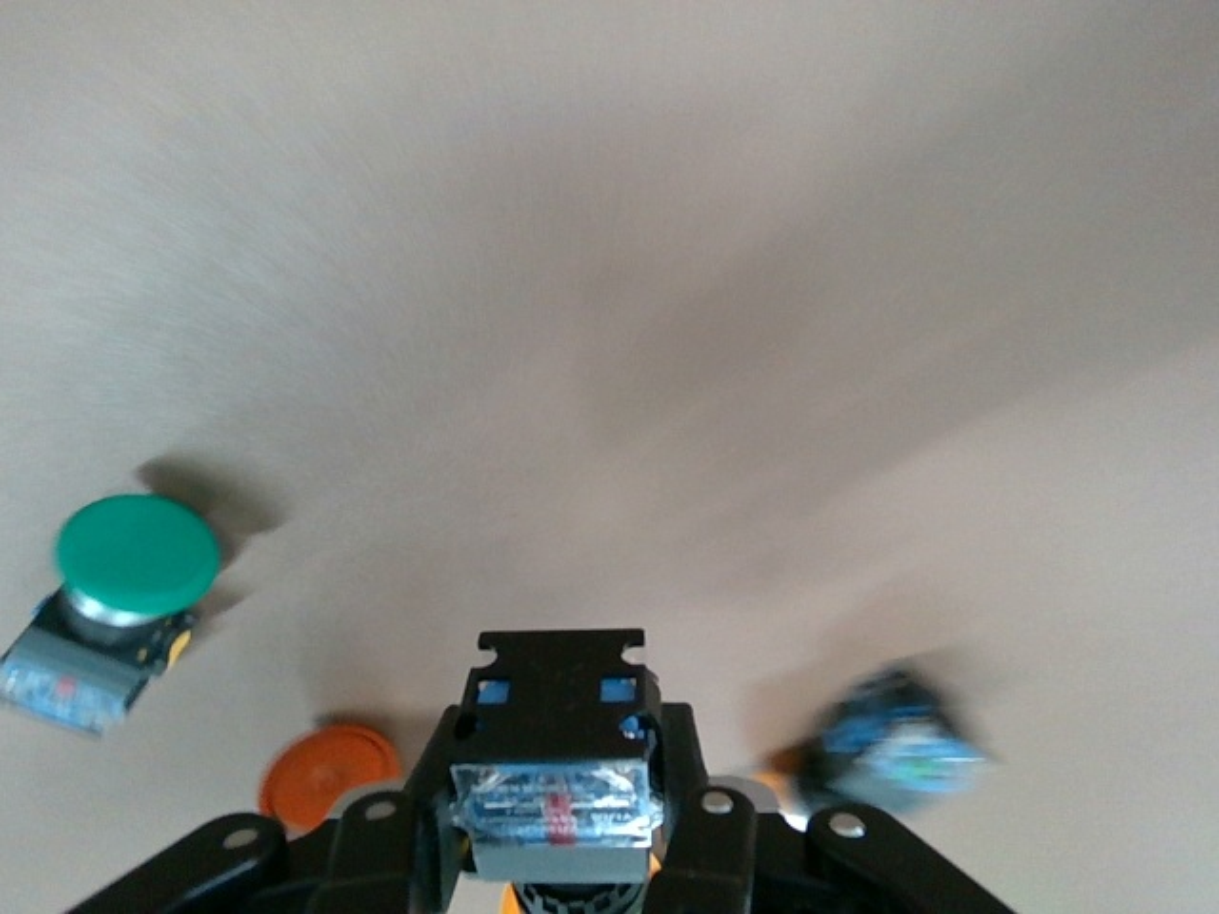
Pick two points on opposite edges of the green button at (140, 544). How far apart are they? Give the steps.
Actual size ≈ 3.3 cm
Edge pixels: (126, 611), (151, 495)
Size in the image = √((151 − 126)² + (611 − 495)²) = 119 px
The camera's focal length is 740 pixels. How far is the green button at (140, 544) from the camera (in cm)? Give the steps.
Depth = focal length × actual size ÷ size in the image = 740 × 3.3 ÷ 119 = 20.5 cm
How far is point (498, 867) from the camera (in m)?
0.133
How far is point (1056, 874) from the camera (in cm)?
33.0
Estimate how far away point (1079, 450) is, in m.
0.207
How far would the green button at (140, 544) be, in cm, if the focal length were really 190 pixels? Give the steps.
Depth = focal length × actual size ÷ size in the image = 190 × 3.3 ÷ 119 = 5.3 cm
